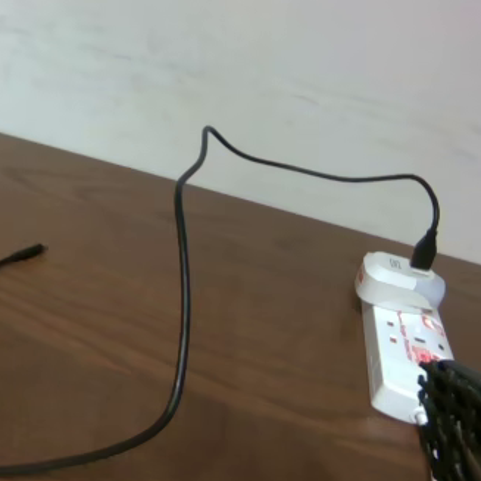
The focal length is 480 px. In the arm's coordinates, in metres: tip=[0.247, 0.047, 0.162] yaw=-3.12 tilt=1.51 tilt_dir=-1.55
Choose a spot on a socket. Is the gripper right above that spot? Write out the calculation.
Socket: at (402, 337)
Going straight down, the gripper lands: below the image
Offset right in the image ≈ 0.207 m
Offset up in the image ≈ 0.236 m
Image right, in the arm's axes = (cos(yaw), sin(yaw)) = (cos(-3.12), sin(-3.12)) = (-1.000, -0.022)
Image up, in the arm's axes = (-sin(yaw), cos(yaw)) = (0.022, -1.000)
Move = offset right × image right + offset up × image up = 0.207 × (-1.000, -0.022) + 0.236 × (0.022, -1.000) = (-0.202, -0.241) m
Goal = tip + move = (0.247, 0.047) + (-0.202, -0.241) = (0.045, -0.194) m
Length of the move = √((-0.202)² + (-0.241)²) = 0.314 m
Lined up (within 0.02 m)? 0.314 ≥ 0.02, so no
